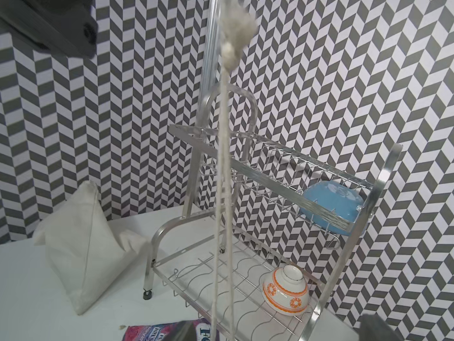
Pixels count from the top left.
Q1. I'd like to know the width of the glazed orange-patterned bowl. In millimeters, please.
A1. approximately 101 millimetres

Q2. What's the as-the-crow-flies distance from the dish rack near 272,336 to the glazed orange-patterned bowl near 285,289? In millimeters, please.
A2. approximately 101 millimetres

